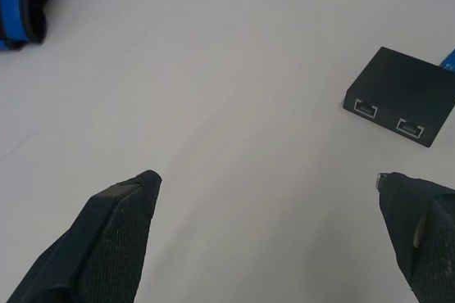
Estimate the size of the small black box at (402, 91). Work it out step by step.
Actual size ≈ 5.4 cm
Edge pixels: (361, 73), (449, 112)
Apparent size = sqrt((449 - 361)^2 + (112 - 73)^2) = 96 px
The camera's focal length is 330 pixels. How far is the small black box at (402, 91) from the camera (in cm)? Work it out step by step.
Depth = focal length * actual size / apparent size = 330 * 5.4 / 96 = 18.6 cm
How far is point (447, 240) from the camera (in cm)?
6.7
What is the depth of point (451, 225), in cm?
6.6
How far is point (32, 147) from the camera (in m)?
0.234
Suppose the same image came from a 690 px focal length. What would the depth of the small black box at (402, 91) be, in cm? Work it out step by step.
Depth = focal length * actual size / apparent size = 690 * 5.4 / 96 = 38.8 cm
